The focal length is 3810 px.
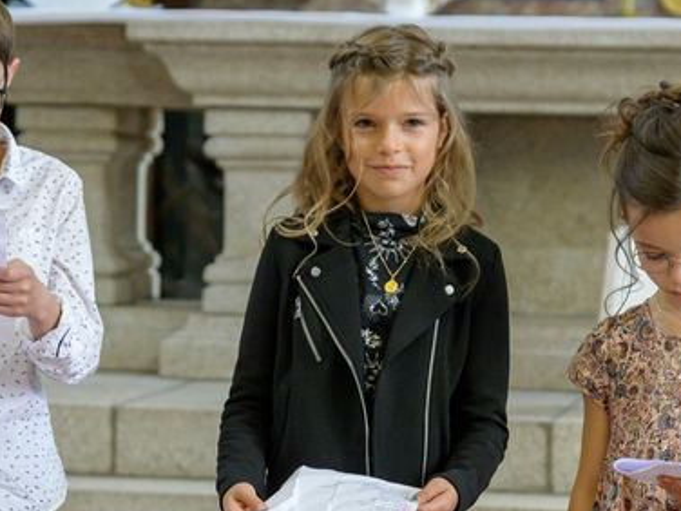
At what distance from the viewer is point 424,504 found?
511 cm

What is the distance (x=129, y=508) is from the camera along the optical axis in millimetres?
9228

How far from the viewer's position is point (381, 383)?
5308 millimetres

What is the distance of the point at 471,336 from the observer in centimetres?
541

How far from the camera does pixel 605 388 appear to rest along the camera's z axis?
5.30 meters

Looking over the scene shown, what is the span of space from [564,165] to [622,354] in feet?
19.2

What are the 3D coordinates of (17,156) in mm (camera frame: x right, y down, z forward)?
(-470, -144, 5543)

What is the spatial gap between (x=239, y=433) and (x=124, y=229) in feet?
20.7

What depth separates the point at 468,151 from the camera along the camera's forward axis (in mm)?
5488

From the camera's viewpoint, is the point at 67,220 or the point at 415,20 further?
the point at 415,20

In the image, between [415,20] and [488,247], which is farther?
[415,20]

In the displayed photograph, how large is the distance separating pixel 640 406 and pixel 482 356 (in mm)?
293

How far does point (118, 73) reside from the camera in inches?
441

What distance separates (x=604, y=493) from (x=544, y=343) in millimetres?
5459

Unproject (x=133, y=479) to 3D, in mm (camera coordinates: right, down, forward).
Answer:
(-519, 559, 9520)

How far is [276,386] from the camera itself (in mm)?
5426

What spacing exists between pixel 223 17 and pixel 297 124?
375 mm

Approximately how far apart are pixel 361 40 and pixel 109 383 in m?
5.13

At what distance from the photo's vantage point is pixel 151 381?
1060 centimetres

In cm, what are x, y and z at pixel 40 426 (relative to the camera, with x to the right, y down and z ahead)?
(-44, 25, 563)
